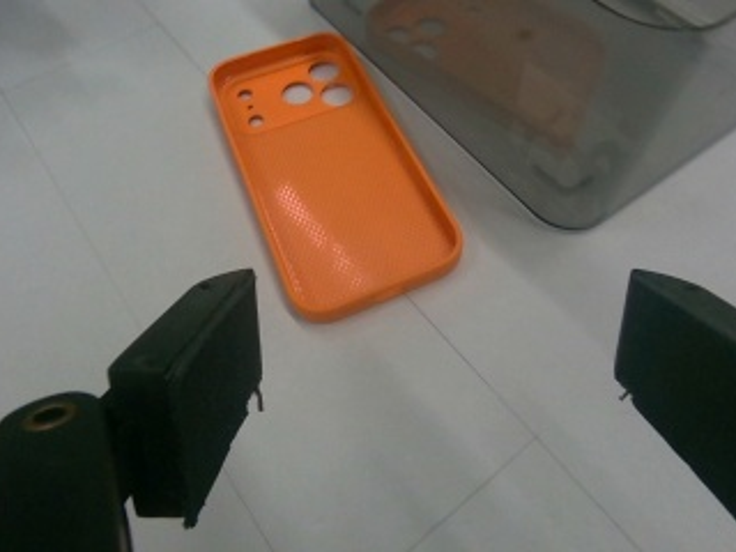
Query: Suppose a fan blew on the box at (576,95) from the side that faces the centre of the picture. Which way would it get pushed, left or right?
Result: Right
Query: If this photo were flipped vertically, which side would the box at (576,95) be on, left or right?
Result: Right
